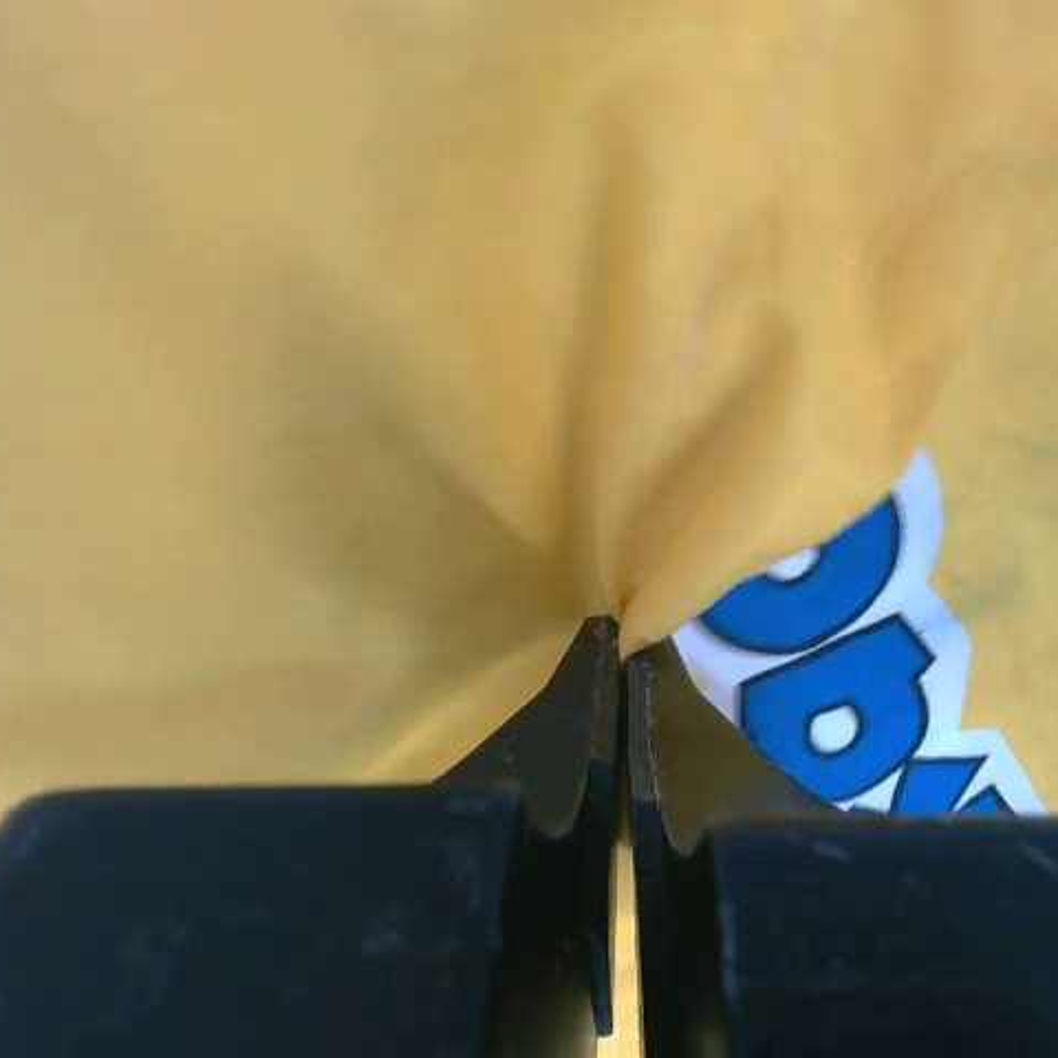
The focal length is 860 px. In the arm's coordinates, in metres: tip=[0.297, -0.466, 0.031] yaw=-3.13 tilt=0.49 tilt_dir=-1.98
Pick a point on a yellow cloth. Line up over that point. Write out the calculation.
Yellow cloth: pixel (360, 342)
Spot straight below the gripper: (620, 628)
Gap right in the picture ≈ -0.038 m
Gap up in the picture ≈ 0.052 m
Picture right, in the arm's axes = (cos(yaw), sin(yaw)) = (cos(-3.13), sin(-3.13)) = (-1.000, -0.012)
Picture up, in the arm's axes = (-sin(yaw), cos(yaw)) = (0.012, -1.000)
Move = gap right × picture right + gap up × picture up = -0.038 × (-1.000, -0.012) + 0.052 × (0.012, -1.000) = (0.039, -0.052) m
New position = tip + move = (0.297, -0.466) + (0.039, -0.052) = (0.336, -0.518) m
Length of the move = √(0.039² + (-0.052)²) = 0.065 m
Lined up before the move (within 0.02 m)? 0.065 ≥ 0.02, so no
